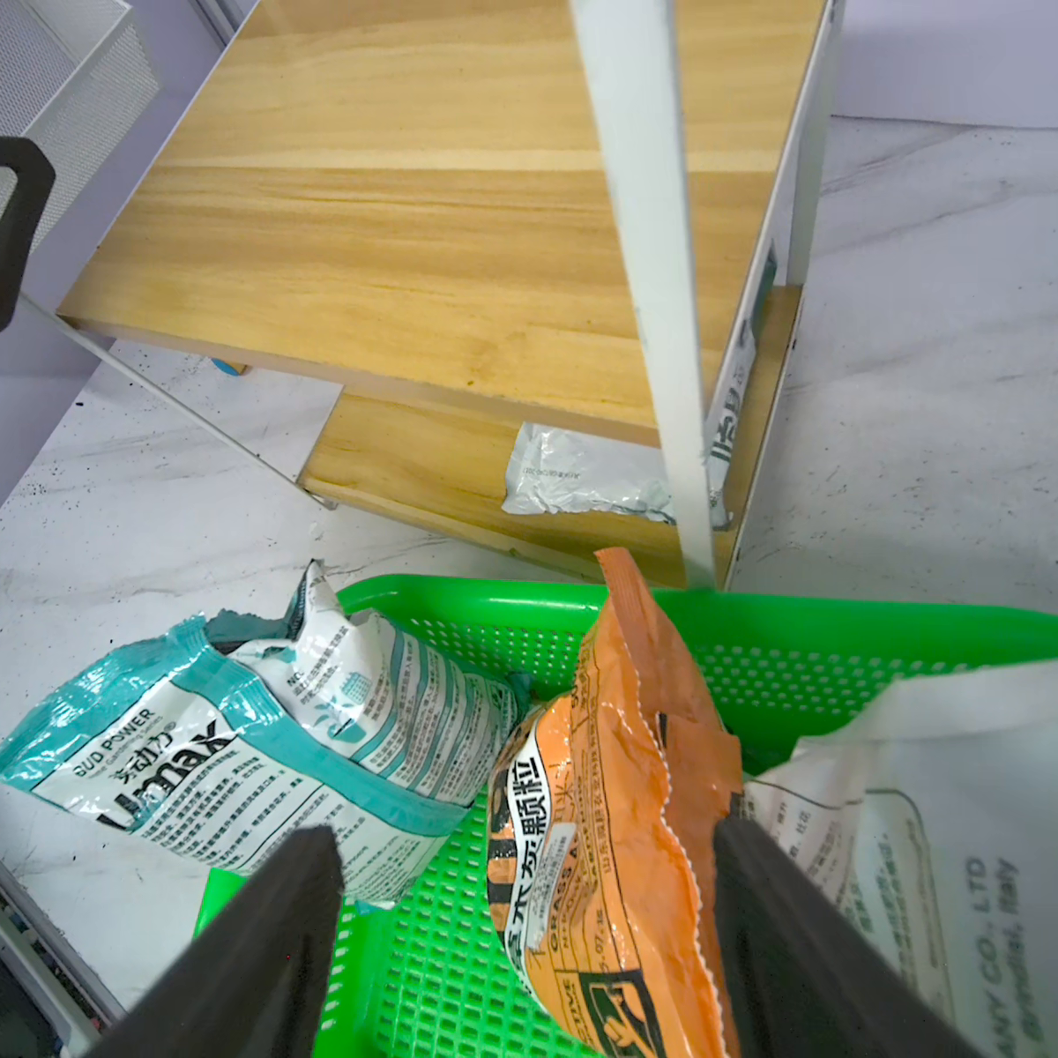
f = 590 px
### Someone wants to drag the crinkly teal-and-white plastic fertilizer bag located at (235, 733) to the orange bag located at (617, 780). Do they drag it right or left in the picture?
Right

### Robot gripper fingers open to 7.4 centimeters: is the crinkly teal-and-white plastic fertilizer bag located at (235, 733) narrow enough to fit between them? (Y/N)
N

